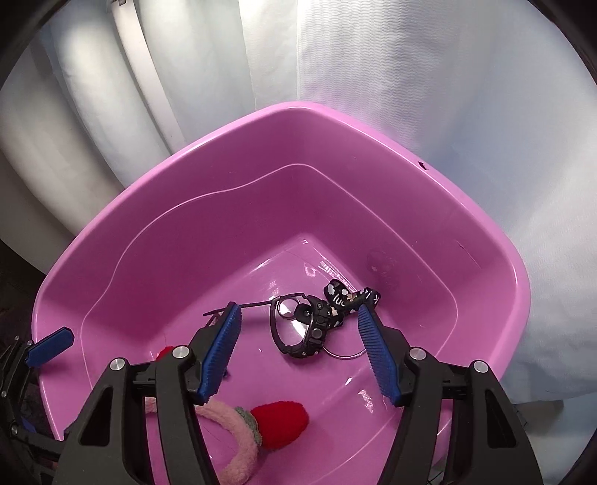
**Question:** Say how far point (463, 371) is from point (113, 312). Answer in cm. Format: JSON
**Answer:** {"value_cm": 30.1}

**Question:** Where in the image do you see a pink plastic tub, and how far from the camera (in cm)? Format: JSON
**Answer:** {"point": [485, 239], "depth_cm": 10.4}

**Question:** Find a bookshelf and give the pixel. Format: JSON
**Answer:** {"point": null}

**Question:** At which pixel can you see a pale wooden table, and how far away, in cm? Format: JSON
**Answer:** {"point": null, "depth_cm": null}

